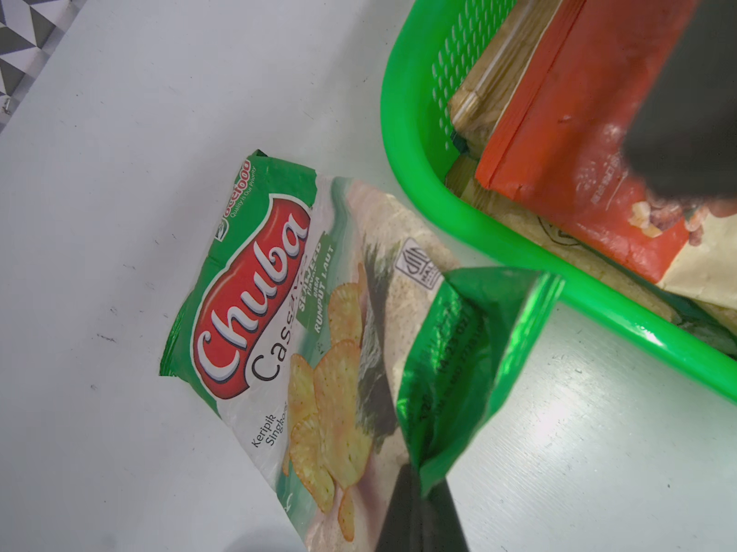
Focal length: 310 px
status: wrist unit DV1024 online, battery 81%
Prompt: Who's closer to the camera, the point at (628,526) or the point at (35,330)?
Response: the point at (628,526)

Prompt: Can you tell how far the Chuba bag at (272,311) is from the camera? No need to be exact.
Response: 192mm

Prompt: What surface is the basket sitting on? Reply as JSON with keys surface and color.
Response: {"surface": "smooth tabletop", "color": "white"}

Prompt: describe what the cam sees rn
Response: A green, red and white Chuba cassava chips bag is at the gripper on a white surface, next to a bright green plastic basket holding other packages.

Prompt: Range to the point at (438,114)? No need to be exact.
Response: 191mm

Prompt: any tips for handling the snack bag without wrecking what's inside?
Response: Grip the sealed edge, don't squeeze

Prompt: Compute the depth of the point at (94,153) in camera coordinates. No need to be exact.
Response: 323mm

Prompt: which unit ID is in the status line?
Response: DV1024

